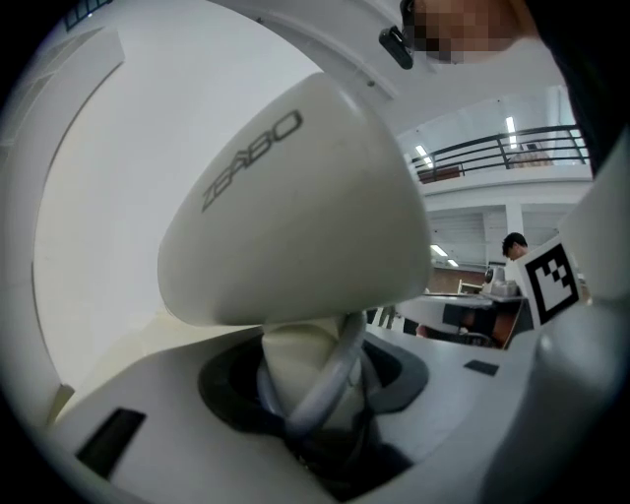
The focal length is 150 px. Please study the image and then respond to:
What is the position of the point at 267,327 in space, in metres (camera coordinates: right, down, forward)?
(-0.025, 0.041, 0.072)

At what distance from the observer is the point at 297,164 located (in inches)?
1.70

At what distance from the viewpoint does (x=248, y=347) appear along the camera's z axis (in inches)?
2.64

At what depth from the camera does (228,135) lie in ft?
1.307

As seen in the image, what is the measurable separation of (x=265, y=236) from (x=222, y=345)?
0.066 m

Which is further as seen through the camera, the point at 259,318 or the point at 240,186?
the point at 259,318

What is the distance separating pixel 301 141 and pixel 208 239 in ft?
0.186

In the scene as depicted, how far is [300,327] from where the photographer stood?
0.216 ft

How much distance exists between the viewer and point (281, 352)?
6.2 centimetres

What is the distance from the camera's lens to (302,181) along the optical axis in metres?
0.044

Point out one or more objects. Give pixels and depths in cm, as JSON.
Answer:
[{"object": "barrel", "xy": [286, 207], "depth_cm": 4.6}]

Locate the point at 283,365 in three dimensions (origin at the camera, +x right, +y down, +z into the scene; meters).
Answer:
(-0.015, 0.056, 0.061)

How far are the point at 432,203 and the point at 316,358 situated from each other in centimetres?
282.5

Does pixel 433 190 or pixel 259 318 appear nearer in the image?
pixel 259 318

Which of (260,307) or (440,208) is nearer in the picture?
(260,307)

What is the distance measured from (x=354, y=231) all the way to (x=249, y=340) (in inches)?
3.14

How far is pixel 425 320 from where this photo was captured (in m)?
0.126

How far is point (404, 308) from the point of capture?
15.0 centimetres
